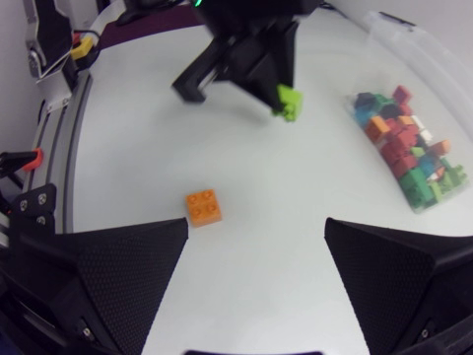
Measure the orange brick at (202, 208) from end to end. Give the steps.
Physical size ~ 3.7 cm
Edge pixels: (198, 191), (207, 224)
Apparent size = sqrt((207 - 198)**2 + (224 - 191)**2) = 34 px
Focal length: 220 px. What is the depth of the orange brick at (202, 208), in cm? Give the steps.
Distance from the camera = focal length * physical size / apparent size = 220 * 3.7 / 34 = 23.9 cm
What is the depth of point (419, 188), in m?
0.26
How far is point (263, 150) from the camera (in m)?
0.30
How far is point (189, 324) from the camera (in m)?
0.17
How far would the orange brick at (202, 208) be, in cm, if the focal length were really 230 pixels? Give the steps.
Distance from the camera = focal length * physical size / apparent size = 230 * 3.7 / 34 = 25.0 cm
